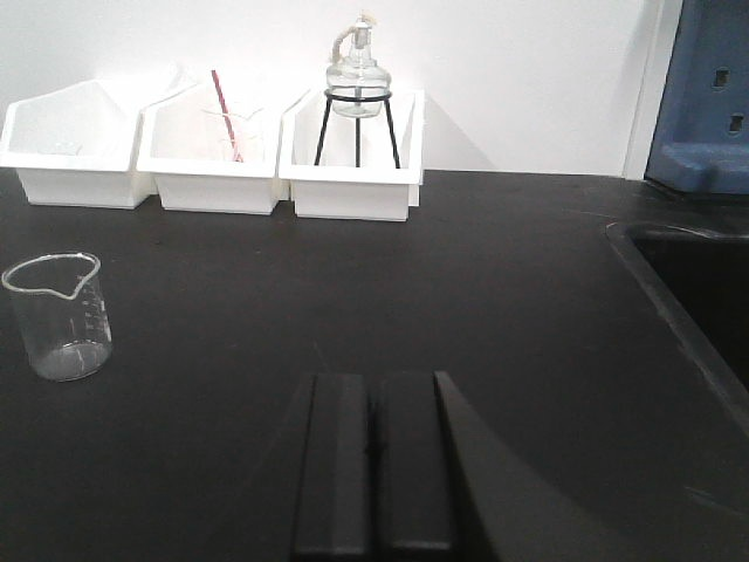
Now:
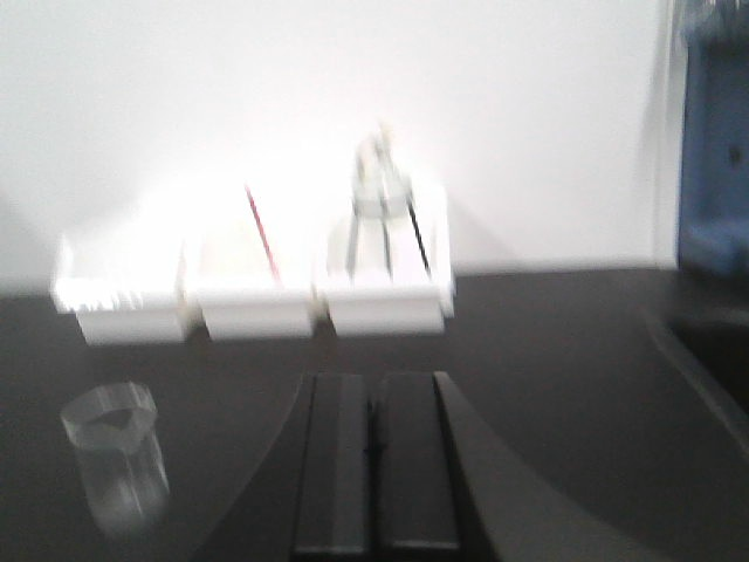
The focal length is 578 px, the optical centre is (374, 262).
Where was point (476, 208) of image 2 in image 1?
[453, 105]
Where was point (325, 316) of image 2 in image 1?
[286, 196]
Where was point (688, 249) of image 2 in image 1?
[658, 164]
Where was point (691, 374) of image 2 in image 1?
[643, 282]
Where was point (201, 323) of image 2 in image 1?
[154, 191]
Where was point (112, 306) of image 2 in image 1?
[58, 167]
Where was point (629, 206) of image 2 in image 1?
[607, 118]
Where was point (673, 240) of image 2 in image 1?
[644, 154]
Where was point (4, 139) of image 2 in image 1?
out of view
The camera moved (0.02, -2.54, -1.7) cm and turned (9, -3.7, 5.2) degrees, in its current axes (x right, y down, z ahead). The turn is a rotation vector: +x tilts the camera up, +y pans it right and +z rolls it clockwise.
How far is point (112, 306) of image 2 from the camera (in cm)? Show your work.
Match in image 1: (58, 167)
Lens distortion: small
Corrected for the turn = (58, 167) rotated by (-9, 3.7, -5.2) degrees = (105, 286)
Parallax in y = 286 − 306 = -20 px
Pixels from centre = 286 − 262 = 24 px
Depth = (focal length × move down − pixels from centre × move ahead) ÷ parallax = (578 × (-2.54) − 24 × (-1.7)) ÷ (-20) = (-1468.12 − (-40.8)) ÷ (-20) = -1427.32 ÷ (-20) = 71.4 cm
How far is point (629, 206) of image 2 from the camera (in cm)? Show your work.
Match in image 1: (607, 118)
Lens distortion: small
Corrected for the turn = (607, 118) rotated by (-9, 3.7, -5.2) degrees = (634, 187)
Parallax in y = 187 − 206 = -19 px
Pixels from centre = 187 − 262 = -75 px
Depth = (focal length × move down − pixels from centre × move ahead) ÷ parallax = (578 × (-2.54) − (-75) × (-1.7)) ÷ (-19) = (-1468.12 − 127.5) ÷ (-19) = -1595.62 ÷ (-19) = 84.0 cm
